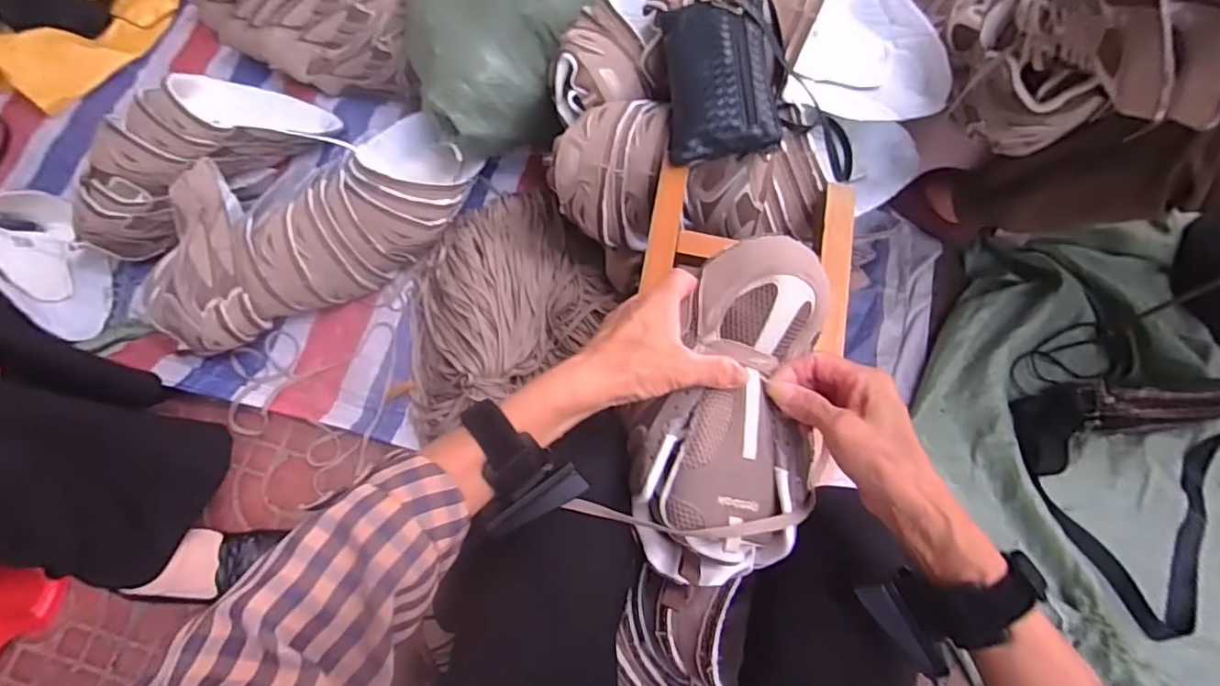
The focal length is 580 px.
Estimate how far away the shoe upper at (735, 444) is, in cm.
41.0
